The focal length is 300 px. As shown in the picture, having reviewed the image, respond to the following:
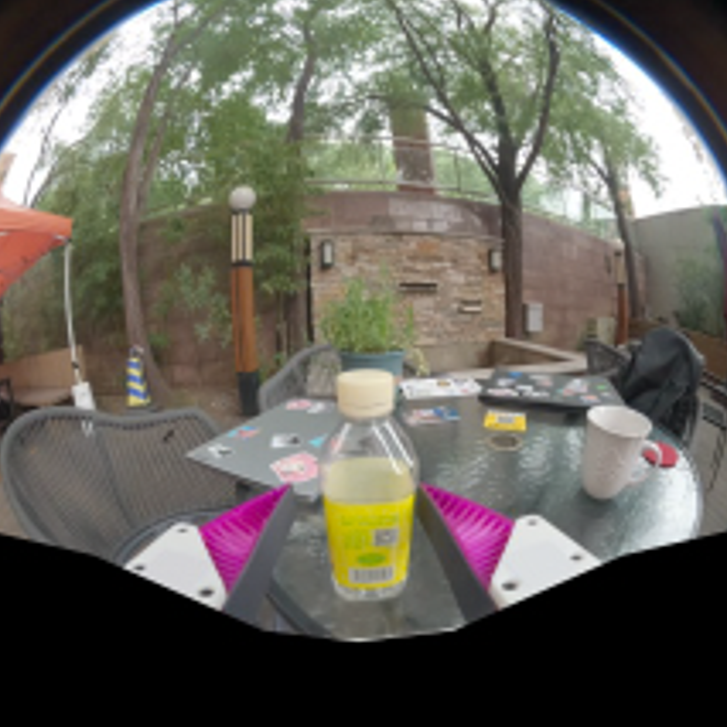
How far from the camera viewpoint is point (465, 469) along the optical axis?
383mm

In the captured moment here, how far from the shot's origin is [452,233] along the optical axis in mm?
3323

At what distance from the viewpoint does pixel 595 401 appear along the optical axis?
0.527m

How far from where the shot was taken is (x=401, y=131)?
108.87 inches

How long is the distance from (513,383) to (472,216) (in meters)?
3.411

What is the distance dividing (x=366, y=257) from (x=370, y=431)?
3276 mm

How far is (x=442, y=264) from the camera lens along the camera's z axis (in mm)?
3388

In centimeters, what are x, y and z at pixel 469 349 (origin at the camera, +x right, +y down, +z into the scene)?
(136.3, -18.1, 368.2)

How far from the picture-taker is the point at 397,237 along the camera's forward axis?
322.2 centimetres

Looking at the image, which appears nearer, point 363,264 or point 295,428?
point 295,428

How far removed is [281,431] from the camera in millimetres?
494

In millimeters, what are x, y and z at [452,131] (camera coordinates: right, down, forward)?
(1161, -3033, 2838)

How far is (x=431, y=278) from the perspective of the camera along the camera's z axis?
3401mm

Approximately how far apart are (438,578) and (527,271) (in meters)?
4.286

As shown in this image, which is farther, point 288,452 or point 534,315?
point 534,315

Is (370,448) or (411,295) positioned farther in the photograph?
(411,295)

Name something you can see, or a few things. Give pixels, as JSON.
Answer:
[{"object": "white mug", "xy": [616, 452]}, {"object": "glass table", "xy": [558, 469]}]

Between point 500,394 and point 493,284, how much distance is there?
3.423 meters
